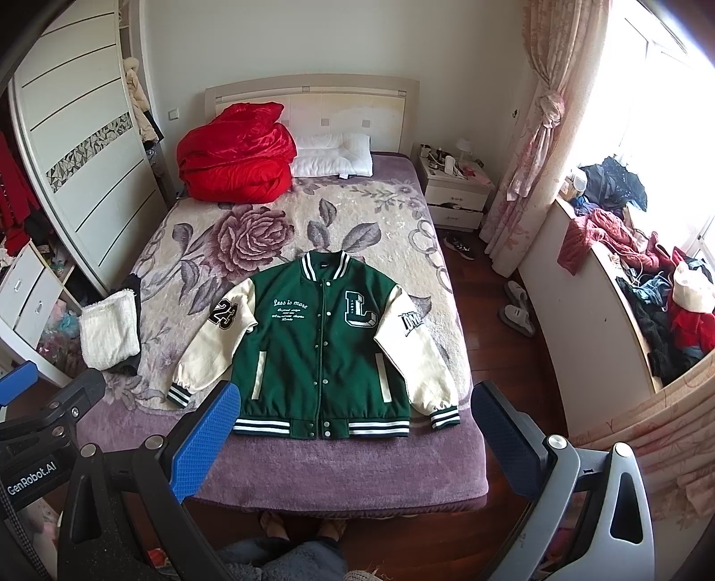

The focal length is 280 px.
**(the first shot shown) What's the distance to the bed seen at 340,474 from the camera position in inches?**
About 23.4 inches.

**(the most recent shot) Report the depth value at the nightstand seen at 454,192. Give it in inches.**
About 62.0 inches.

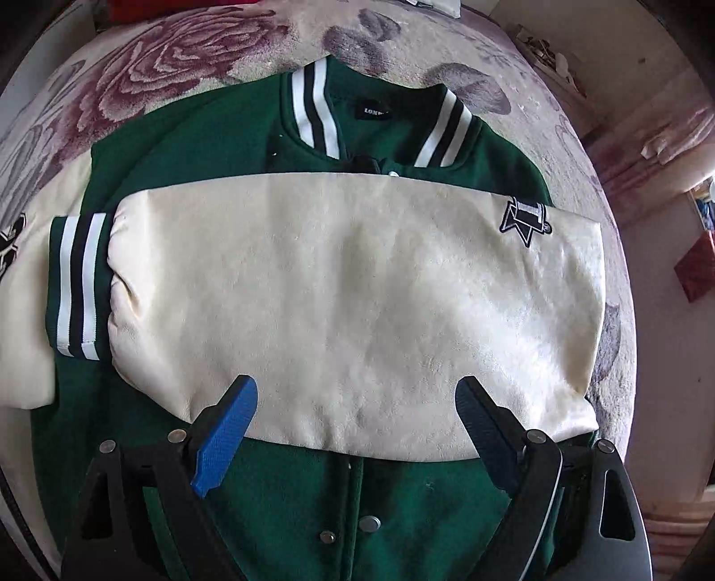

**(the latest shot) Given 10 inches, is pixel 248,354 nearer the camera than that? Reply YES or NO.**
YES.

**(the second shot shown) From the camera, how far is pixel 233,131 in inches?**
About 7.6 inches.

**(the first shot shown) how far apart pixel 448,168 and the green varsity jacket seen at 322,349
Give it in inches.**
About 54.8 inches.

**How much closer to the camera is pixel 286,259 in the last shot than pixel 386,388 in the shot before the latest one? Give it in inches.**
22.3 inches.

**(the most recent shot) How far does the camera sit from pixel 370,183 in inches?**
About 6.7 inches.

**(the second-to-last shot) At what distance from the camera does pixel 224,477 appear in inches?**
About 21.9 inches.

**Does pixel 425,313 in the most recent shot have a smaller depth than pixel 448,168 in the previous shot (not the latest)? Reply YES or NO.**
YES.

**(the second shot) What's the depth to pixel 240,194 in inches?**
About 6.6 inches.

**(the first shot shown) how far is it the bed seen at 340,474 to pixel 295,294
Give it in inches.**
About 22.9 inches.

